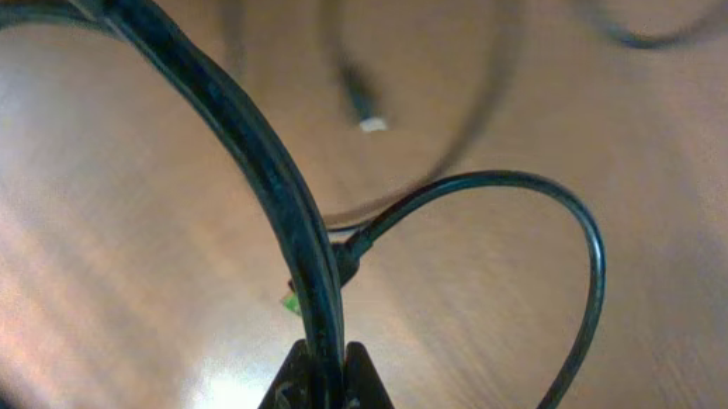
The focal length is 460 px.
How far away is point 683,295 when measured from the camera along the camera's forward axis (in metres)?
0.439

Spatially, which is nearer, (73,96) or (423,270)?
(73,96)

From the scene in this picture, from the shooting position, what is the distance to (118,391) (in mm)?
376

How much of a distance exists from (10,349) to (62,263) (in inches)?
3.45

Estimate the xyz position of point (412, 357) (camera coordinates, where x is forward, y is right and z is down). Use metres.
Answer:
(0.411, 0.043, 0.137)

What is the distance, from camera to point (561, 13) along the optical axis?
0.365 m

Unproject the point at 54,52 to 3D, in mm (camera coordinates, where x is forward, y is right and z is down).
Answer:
(313, -222, -109)

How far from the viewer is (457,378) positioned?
42.2 centimetres

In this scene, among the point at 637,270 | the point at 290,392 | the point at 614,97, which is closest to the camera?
the point at 290,392

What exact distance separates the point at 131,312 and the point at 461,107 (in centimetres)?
31.5

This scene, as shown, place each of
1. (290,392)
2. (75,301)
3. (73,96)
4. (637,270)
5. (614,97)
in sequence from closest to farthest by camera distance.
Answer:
1. (290,392)
2. (73,96)
3. (75,301)
4. (614,97)
5. (637,270)

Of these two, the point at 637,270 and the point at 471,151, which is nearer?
the point at 471,151

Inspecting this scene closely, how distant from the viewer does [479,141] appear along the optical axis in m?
0.377

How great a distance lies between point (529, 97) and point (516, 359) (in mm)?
235

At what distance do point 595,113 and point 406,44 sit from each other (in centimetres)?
16.9

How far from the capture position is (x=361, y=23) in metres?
0.343

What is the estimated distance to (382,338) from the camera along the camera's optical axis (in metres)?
0.402

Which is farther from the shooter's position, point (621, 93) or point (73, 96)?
point (621, 93)

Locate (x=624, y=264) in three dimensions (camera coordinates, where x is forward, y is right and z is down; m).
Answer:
(0.422, 0.235, 0.055)

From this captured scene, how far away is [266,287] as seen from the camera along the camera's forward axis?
1.232 feet

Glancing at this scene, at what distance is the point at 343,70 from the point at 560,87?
17.7 centimetres

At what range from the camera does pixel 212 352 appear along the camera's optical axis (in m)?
0.381

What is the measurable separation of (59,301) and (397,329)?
11.01 inches
